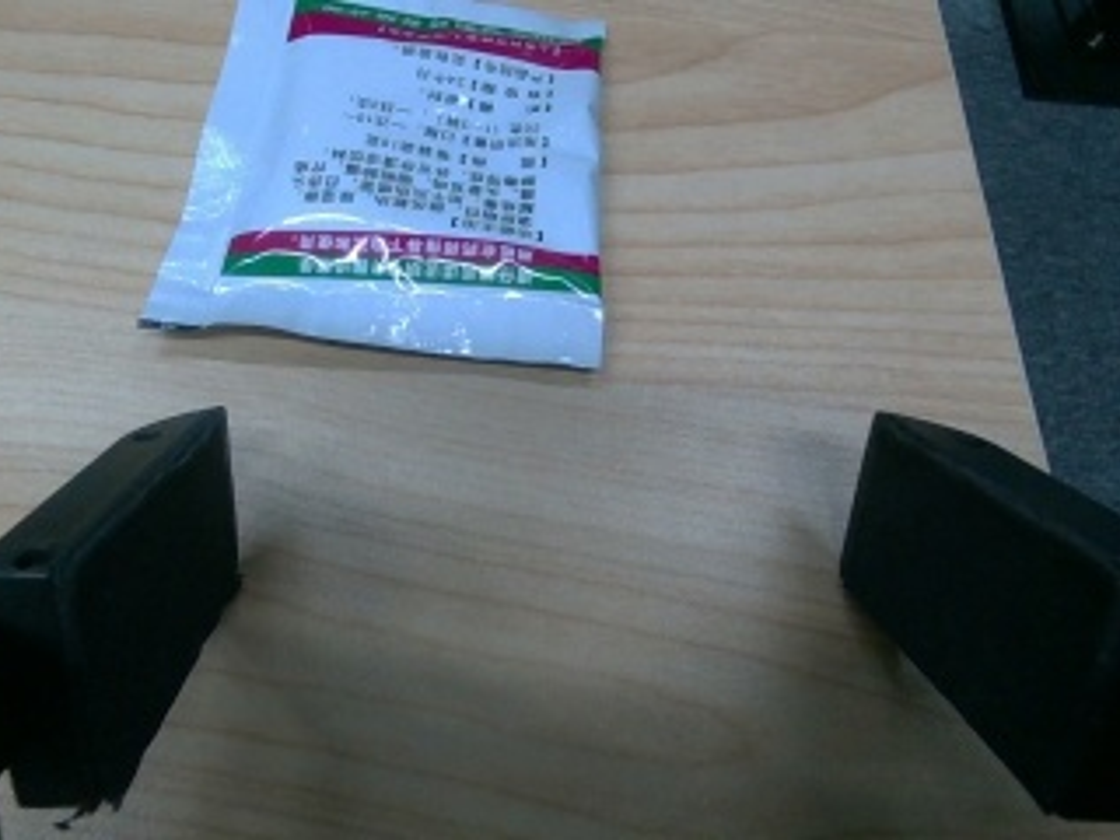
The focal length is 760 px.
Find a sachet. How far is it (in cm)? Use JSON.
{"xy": [397, 176], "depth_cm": 12.5}
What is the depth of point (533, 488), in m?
0.107
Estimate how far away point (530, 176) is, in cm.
12.7
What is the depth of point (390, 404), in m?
0.114
